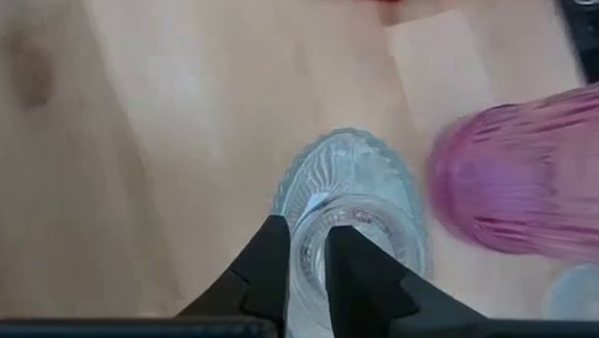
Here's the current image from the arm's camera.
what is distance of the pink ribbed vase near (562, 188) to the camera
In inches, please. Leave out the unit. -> 5
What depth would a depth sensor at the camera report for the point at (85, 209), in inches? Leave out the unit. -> 6
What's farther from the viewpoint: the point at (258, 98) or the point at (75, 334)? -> point at (258, 98)
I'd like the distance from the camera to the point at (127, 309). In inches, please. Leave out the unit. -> 6
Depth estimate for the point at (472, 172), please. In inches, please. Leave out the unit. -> 7
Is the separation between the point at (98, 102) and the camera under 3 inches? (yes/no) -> No.
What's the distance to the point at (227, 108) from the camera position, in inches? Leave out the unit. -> 7
